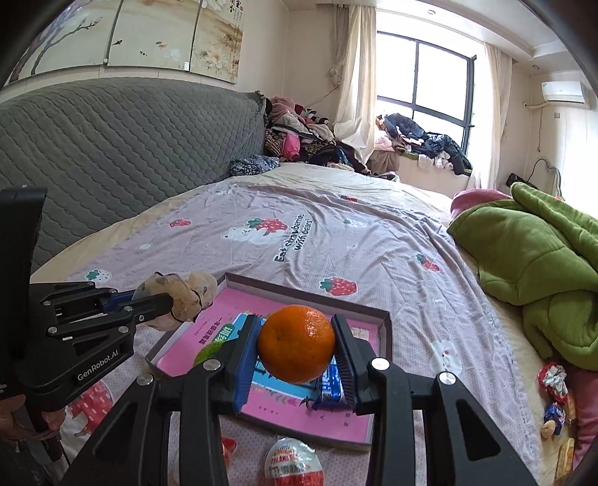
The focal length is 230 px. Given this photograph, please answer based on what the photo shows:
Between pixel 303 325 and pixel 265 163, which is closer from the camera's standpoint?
pixel 303 325

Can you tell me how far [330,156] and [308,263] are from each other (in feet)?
5.219

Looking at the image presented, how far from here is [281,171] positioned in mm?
1341

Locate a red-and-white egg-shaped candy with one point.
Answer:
(293, 464)

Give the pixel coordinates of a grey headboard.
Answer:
(112, 150)

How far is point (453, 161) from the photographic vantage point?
206.1cm

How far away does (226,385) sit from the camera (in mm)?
67

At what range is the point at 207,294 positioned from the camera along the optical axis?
19.1 cm

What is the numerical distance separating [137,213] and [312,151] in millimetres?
1457

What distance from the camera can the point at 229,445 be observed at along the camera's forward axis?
16.3cm

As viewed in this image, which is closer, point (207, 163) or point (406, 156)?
point (207, 163)

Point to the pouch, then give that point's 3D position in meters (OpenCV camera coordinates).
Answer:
(179,295), at (-0.094, 0.027, 0.167)

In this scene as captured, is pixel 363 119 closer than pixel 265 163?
No

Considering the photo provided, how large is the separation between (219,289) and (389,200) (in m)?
0.912

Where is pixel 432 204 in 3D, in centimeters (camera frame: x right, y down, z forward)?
(74.3, -31.2, 106.9)

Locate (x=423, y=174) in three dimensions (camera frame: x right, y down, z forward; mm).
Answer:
(1499, -1036, 2287)

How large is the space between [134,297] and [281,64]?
2979mm

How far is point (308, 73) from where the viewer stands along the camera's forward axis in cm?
200.5

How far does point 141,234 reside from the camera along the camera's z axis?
54.3 centimetres

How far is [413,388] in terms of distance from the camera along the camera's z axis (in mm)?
63
